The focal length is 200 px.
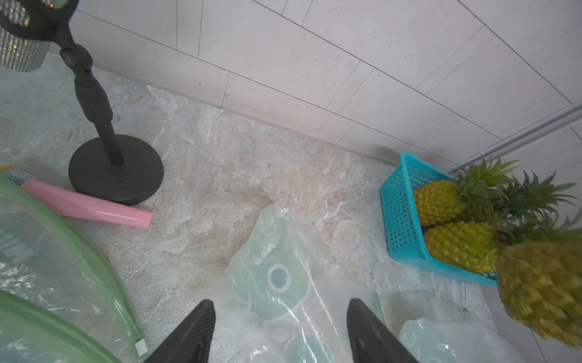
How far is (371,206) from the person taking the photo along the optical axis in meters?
0.514

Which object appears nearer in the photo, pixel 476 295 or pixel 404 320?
pixel 404 320

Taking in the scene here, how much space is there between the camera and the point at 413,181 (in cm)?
54.9

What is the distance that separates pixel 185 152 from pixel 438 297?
0.635 meters

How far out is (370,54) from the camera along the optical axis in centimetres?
39.4

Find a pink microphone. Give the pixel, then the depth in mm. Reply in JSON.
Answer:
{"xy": [88, 206], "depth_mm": 255}

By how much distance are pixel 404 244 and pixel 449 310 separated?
8.58 inches

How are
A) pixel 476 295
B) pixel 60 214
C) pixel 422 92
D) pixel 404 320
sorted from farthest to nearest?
1. pixel 476 295
2. pixel 422 92
3. pixel 404 320
4. pixel 60 214

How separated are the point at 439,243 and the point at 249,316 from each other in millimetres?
452

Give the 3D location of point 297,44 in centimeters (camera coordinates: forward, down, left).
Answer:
(37.3, -25.0, -2.7)

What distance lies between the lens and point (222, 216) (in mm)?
345

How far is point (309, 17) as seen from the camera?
1.130 feet

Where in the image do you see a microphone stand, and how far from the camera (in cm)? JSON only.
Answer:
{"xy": [116, 169], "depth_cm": 29.2}

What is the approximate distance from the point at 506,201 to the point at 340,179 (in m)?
0.353

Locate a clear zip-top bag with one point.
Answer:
(283, 273)

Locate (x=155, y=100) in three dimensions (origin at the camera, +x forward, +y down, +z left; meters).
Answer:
(0.385, -0.159, 0.241)

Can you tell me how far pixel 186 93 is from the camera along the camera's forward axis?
0.438 m

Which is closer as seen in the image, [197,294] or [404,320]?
[197,294]

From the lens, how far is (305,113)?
500 mm

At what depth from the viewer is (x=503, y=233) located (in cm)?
39.1
